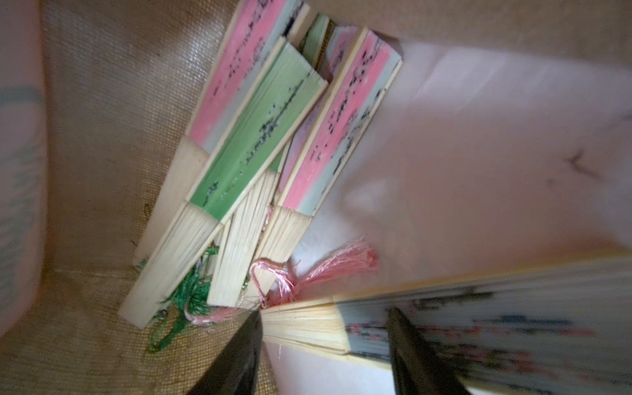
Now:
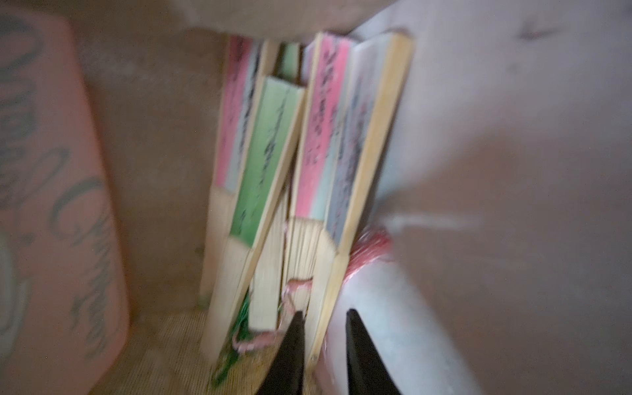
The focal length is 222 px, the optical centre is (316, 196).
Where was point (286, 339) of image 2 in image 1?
on the gripper
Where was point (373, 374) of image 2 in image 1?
on the gripper
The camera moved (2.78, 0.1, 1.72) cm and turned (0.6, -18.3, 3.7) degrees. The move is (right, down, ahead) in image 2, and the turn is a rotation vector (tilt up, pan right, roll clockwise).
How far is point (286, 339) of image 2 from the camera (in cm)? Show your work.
Same point in image 1: it moves with the camera, so can't triangulate
Depth by eye ≈ 7.6 cm
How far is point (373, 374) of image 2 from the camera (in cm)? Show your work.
Same point in image 1: it moves with the camera, so can't triangulate
Depth by eye ≈ 6.2 cm
